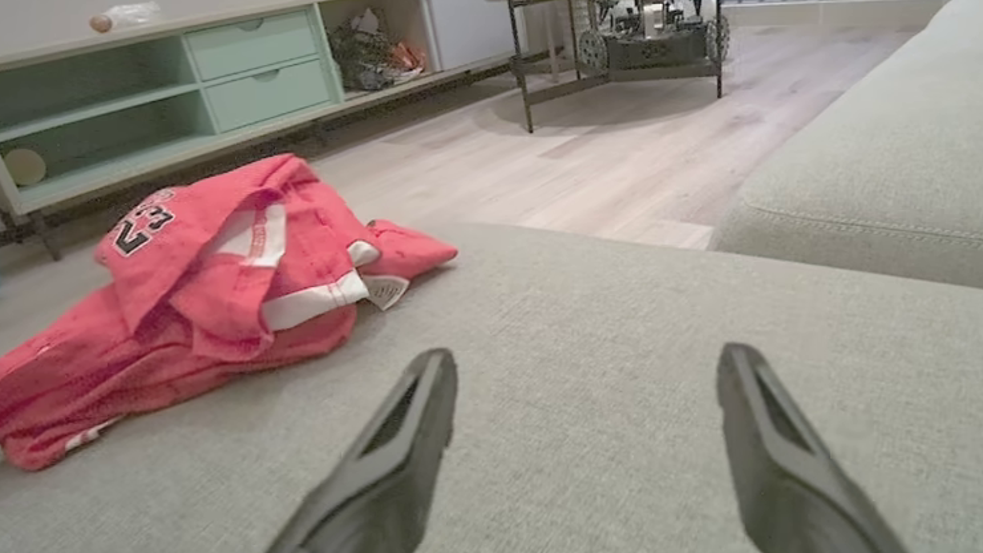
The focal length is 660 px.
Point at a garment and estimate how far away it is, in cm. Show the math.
Position in the image: (177, 323)
Opposite edges: (127, 214), (200, 394)
Apparent size = √((200 - 127)² + (394 - 214)²) = 194 px
Physical size ≈ 11.1 cm
Distance from the camera = focal length × physical size / apparent size = 660 × 11.1 / 194 = 37.8 cm
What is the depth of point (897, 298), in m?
0.360
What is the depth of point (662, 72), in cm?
264.6
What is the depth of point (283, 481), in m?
0.281
